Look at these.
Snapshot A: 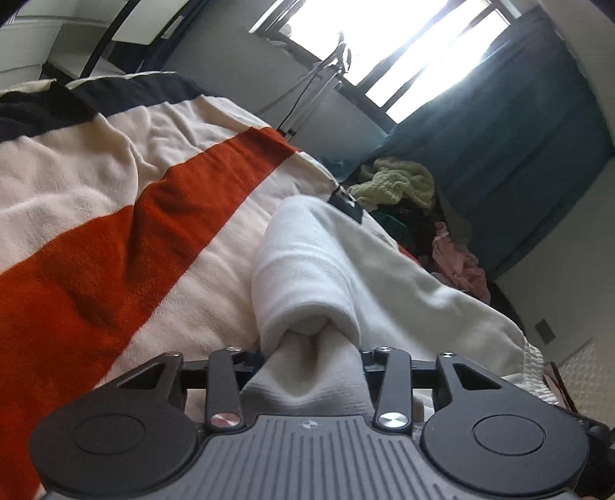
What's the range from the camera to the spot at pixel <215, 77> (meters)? Roughly 1.28 m from the viewpoint.
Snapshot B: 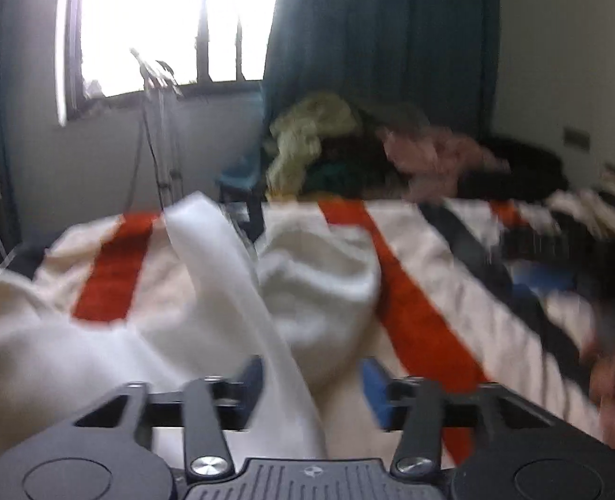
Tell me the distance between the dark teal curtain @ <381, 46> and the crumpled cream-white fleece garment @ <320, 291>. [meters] Best guess: 1.62 m.
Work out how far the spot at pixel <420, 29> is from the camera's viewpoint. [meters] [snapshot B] 1.54 m from the camera.
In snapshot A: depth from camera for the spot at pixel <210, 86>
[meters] 1.31 m.
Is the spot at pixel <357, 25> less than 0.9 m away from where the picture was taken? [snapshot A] no
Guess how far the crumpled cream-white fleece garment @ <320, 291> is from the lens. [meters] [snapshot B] Looks like 0.39 m.
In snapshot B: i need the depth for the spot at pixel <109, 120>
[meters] That's 1.41 m.
